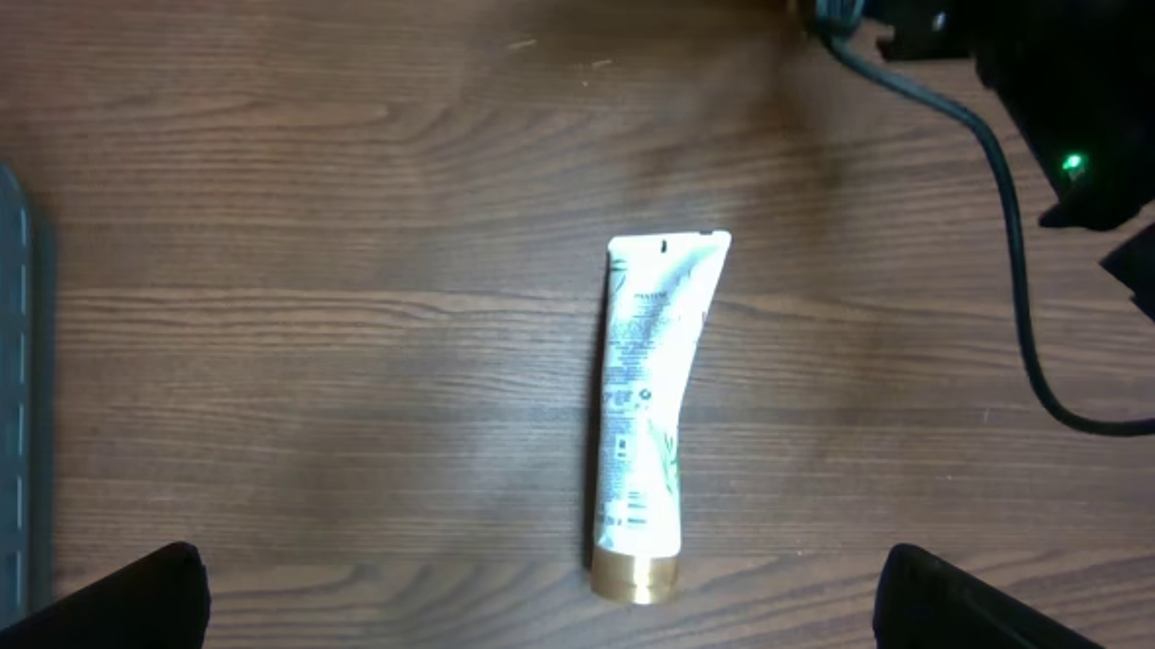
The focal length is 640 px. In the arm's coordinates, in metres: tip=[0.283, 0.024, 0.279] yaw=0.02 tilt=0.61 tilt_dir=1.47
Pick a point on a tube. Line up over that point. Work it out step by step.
Tube: pixel (665, 265)
Spot straight below the gripper: (482, 484)
Offset right in the picture ≈ 0.103 m
Offset up in the picture ≈ 0.128 m
Picture right, in the arm's axes = (cos(yaw), sin(yaw)) = (cos(0.02), sin(0.02)) = (1.000, 0.020)
Picture up, in the arm's axes = (-sin(yaw), cos(yaw)) = (-0.020, 1.000)
Move = offset right × picture right + offset up × picture up = 0.103 × (1.000, 0.020) + 0.128 × (-0.020, 1.000) = (0.100, 0.130) m
Target = tip + move = (0.283, 0.024) + (0.100, 0.130) = (0.383, 0.154) m
Length of the move = √(0.100² + 0.130²) = 0.164 m
Lined up before the move (within 0.02 m)? 0.164 ≥ 0.02, so no
